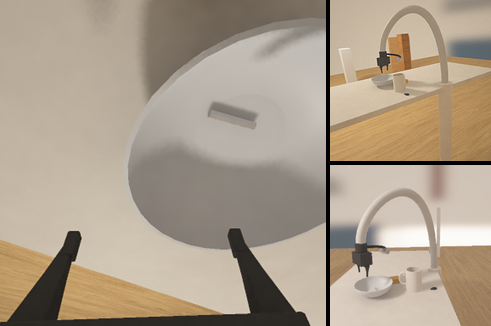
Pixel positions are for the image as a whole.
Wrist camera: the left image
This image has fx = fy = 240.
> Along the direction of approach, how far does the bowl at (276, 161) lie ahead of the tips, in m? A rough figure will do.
Around 0.07 m
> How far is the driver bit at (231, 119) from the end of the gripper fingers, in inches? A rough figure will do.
Around 4 in
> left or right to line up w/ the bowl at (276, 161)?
Right
